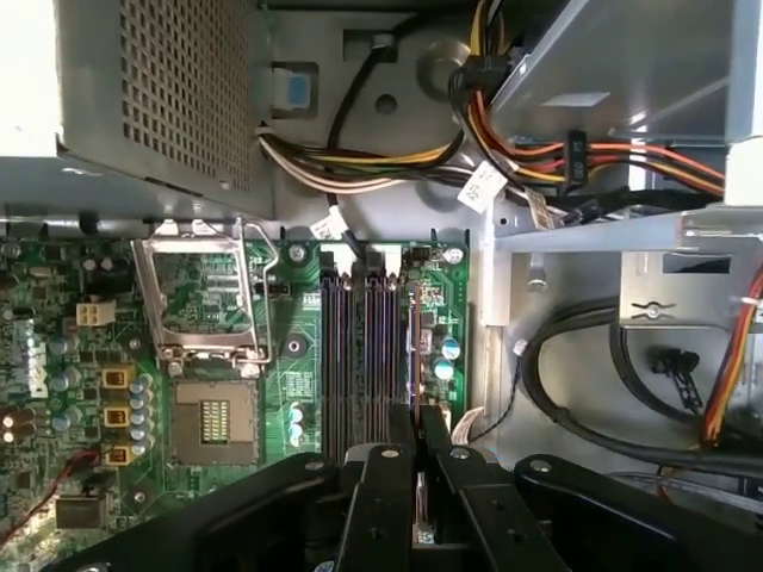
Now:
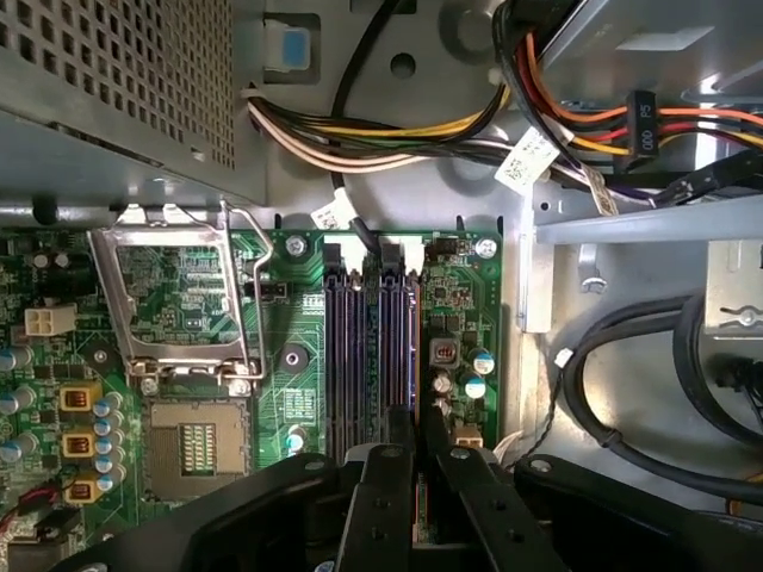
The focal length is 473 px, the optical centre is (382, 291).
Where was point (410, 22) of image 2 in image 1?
[392, 69]
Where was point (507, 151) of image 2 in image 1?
[469, 177]
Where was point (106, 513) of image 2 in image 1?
[138, 475]
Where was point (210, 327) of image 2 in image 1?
[225, 319]
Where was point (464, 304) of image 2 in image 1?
[436, 301]
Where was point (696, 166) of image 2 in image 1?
[629, 188]
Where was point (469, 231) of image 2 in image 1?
[440, 241]
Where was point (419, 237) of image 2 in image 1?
[398, 246]
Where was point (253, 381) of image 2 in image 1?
[261, 365]
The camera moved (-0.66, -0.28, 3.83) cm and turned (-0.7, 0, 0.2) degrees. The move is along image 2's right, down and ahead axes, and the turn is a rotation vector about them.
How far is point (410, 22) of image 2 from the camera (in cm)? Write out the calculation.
In image 1: (392, 69)
Lens distortion: small
Without the rotation = (392, 69) rotated by (0.7, 0, -0.2) degrees = (391, 62)
Disparity in y = 62 − 22 = 40 px
Pixels from centre = 62 − 291 = -229 px
Depth = (focal length × move down − pixels from centre × move ahead) / disparity = (473 × (-0.28) − (-229) × 3.83) / 40 = (-132.44 − (-877.07)) / 40 = 744.63 / 40 = 18.6 cm
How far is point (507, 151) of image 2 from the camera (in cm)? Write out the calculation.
In image 1: (469, 177)
Lens distortion: small
Without the rotation = (469, 177) rotated by (0.7, 0, -0.2) degrees = (469, 171)
Disparity in x = 469 − 507 = -38 px
Pixels from centre = 469 − 382 = 87 px
Depth = (focal length × move right − pixels from centre × move ahead) / disparity = (473 × (-0.66) − 87 × 3.83) / (-38) = (-312.18 − 333.21) / (-38) = -645.39 / (-38) = 17.0 cm
